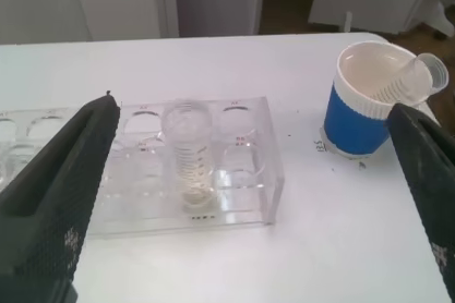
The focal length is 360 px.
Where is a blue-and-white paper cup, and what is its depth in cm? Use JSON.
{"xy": [355, 132], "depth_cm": 30.6}
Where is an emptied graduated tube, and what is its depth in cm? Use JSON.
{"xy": [186, 123], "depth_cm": 21.4}
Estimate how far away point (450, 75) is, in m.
1.366
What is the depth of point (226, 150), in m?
0.262
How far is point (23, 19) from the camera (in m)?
1.193
